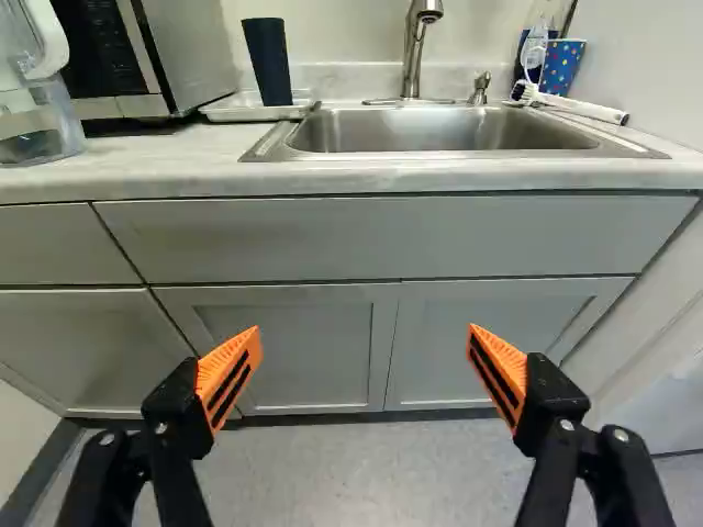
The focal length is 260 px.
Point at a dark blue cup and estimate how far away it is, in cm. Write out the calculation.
Position in the image: (268, 60)
Endpoints: (251, 63), (286, 59)
Span in pixels = √((286 − 251)² + (63 − 59)²) = 35 px
Actual span ≈ 7.7 cm
Depth = focal length × actual span ÷ span in pixels = 260 × 7.7 ÷ 35 = 57.2 cm
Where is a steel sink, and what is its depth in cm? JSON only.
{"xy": [438, 132], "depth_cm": 74.5}
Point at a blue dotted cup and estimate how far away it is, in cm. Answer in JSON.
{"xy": [560, 65], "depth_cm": 64.7}
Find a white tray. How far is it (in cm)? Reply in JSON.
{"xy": [233, 111], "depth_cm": 54.4}
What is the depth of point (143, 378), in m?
0.681
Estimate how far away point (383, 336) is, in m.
0.623
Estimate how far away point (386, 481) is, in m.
0.775
